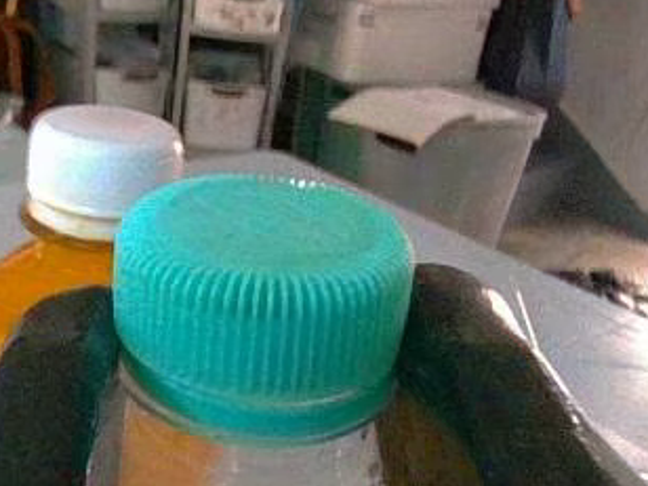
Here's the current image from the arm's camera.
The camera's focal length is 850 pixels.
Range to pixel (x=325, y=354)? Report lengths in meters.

Somewhere near 0.078 m.

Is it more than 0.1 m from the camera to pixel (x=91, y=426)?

nope

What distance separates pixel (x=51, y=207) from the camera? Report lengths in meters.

Roughly 0.150 m.

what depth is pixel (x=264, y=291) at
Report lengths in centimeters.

The depth is 7.6 cm.

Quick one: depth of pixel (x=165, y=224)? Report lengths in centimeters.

Roughly 8.7 cm.

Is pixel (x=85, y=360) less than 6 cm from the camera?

nope

